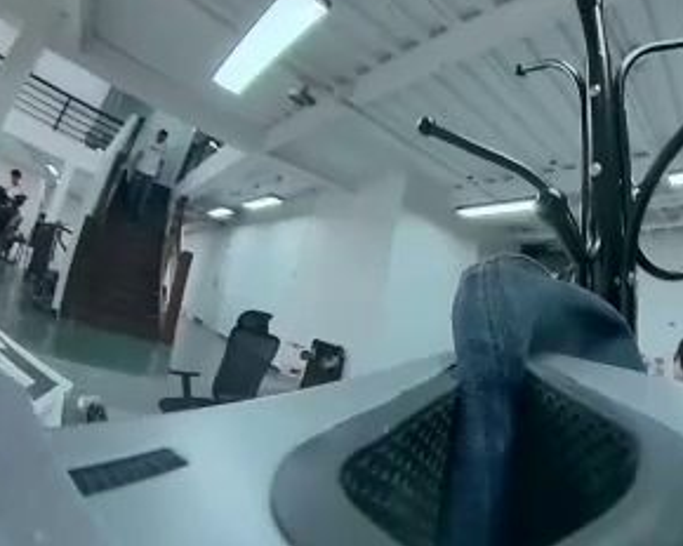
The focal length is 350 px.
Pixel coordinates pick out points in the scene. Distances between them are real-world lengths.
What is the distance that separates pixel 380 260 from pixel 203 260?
5302 millimetres

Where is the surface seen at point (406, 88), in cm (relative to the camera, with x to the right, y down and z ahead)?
(40.5, -137.3, 245.3)

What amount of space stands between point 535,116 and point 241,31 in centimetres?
231.7

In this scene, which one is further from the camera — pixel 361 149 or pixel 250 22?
pixel 361 149

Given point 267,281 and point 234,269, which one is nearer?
point 267,281

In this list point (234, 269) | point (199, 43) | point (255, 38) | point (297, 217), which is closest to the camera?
point (255, 38)

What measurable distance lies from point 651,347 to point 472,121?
3.386m

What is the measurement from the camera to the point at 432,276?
13.439ft

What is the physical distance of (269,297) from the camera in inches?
226.31

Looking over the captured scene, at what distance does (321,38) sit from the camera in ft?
7.186

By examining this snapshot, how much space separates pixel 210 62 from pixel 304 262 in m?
2.821

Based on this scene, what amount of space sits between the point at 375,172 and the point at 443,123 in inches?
62.21

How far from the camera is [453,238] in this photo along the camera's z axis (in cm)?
425.6

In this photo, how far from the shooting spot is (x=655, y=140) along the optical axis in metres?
1.952

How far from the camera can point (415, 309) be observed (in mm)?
3989

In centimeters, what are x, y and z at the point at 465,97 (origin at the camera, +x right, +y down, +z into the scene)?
(84.4, -129.8, 233.3)

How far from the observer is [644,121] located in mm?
1803

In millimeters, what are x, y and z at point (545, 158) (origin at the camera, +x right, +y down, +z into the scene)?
(1858, -1045, 2843)

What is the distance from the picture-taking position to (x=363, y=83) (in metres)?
2.403

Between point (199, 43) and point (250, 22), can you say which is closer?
point (250, 22)

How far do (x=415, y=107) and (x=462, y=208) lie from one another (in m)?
1.330

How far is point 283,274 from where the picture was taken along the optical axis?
18.172 ft

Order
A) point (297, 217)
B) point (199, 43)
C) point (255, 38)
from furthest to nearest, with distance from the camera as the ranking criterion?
1. point (297, 217)
2. point (199, 43)
3. point (255, 38)
